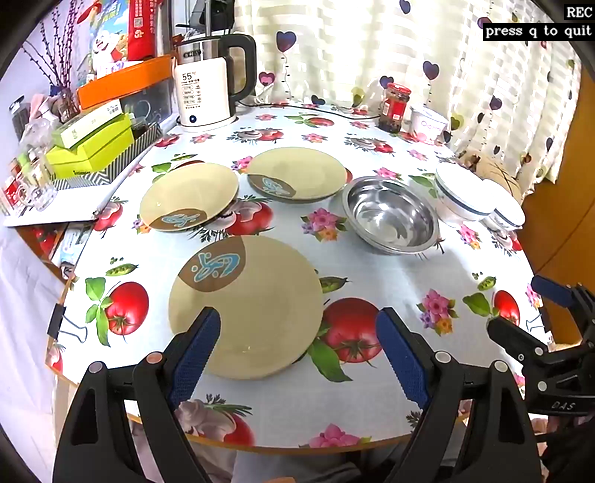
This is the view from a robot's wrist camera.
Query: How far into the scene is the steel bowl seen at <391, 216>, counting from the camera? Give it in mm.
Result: 297 millimeters
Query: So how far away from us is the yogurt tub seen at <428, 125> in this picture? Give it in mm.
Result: 461 millimeters
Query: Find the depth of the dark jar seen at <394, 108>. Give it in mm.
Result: 457 millimeters
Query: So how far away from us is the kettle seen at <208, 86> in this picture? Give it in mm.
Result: 379 millimeters
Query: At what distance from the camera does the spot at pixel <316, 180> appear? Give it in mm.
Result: 329 millimeters
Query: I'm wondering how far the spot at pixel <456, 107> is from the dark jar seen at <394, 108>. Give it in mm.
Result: 331 millimeters
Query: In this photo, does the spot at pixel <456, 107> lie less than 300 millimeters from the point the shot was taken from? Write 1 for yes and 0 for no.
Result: 0
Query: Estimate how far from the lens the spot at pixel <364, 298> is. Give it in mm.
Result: 223 millimeters
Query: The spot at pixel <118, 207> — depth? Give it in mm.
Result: 291 millimeters
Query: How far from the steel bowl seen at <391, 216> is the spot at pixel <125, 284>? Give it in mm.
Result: 356 millimeters
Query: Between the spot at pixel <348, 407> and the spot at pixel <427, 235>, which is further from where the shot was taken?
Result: the spot at pixel <427, 235>
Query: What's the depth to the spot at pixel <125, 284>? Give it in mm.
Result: 214 millimeters
